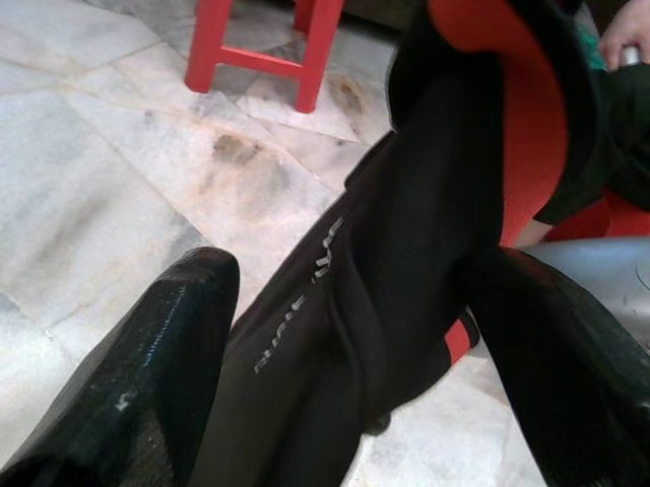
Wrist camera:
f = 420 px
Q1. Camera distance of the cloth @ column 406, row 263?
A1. 0.098 metres

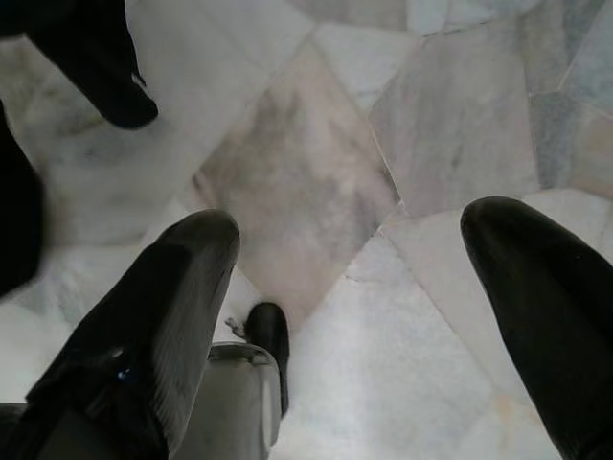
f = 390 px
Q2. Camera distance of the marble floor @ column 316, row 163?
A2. 0.657 metres

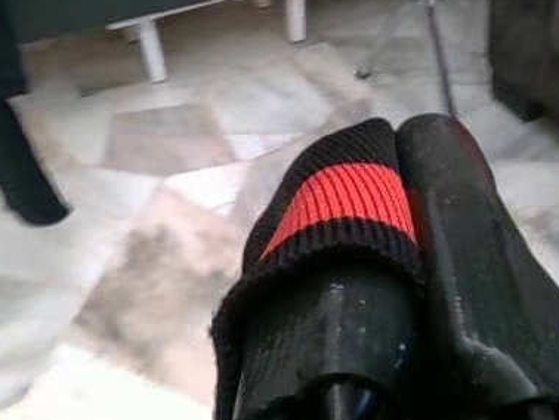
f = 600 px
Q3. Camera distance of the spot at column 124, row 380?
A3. 0.916 metres

